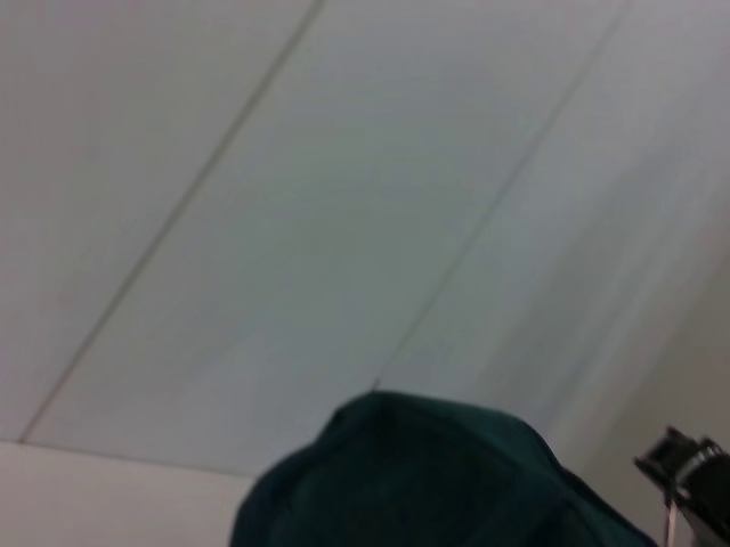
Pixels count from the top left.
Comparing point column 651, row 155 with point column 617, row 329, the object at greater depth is point column 617, row 329.
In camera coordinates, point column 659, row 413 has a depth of 1626 millimetres.
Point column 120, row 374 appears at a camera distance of 517 millimetres.
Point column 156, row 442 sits 578 millimetres from the camera.
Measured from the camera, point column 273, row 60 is 479 millimetres away.
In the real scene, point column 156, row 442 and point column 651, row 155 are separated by 811 millimetres, point to point.
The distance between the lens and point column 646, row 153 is 1008 millimetres.
